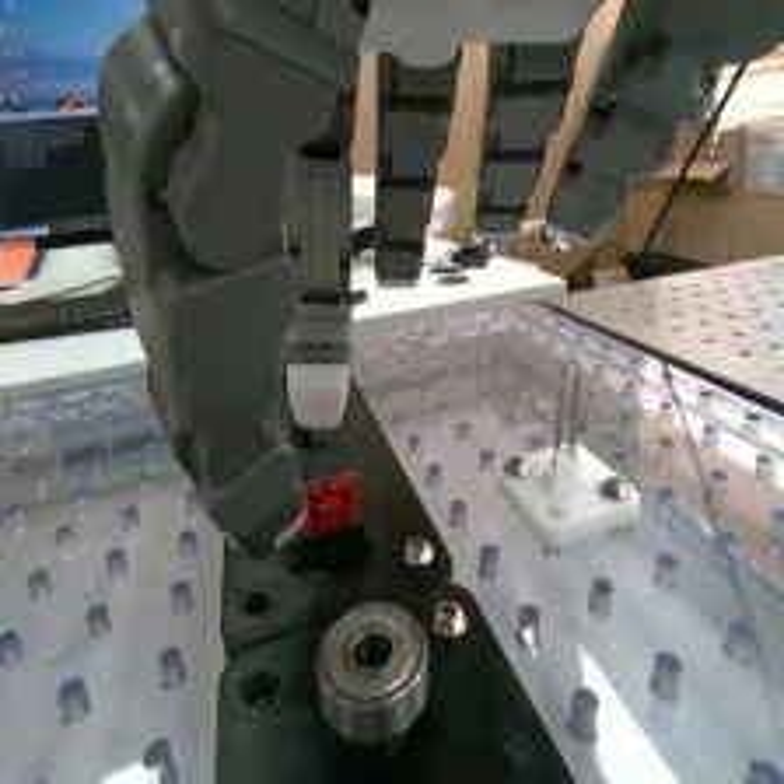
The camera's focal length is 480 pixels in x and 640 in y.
Is the round metal fitting less than 2 in wide?
yes

Please state how far the round metal fitting seen at (372, 663) has to travel left/right, up/down and forward/back, in directions relative to the camera, to get to the small red board seen at (337, 502).
left: 0.5 in; up: 0.8 in; forward: 1.6 in

